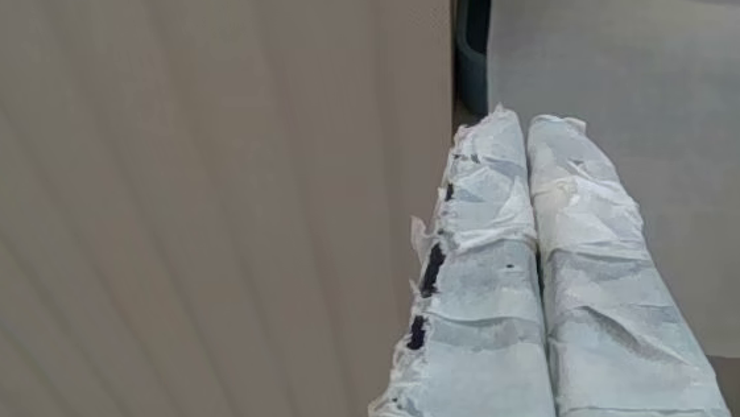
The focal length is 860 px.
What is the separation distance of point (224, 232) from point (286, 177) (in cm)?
6.0

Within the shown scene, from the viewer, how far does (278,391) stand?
59.2 cm

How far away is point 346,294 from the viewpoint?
48.7 cm

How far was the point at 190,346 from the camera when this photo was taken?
55.5 centimetres

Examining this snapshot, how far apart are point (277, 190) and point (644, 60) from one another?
0.598ft

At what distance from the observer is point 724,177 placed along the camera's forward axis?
0.393m

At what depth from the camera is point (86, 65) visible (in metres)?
0.373

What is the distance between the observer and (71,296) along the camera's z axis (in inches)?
20.62

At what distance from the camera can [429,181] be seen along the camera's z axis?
40.3 centimetres

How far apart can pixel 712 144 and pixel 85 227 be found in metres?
0.319

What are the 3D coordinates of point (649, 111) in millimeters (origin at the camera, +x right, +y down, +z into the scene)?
(128, -44, 380)

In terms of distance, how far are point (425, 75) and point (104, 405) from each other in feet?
1.342

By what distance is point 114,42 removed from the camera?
1.182ft

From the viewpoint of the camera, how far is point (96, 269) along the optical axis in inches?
19.57

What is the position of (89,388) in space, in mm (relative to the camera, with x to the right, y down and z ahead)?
(-192, 125, 620)

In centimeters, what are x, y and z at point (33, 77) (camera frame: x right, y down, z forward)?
(-14.3, -5.6, 38.3)
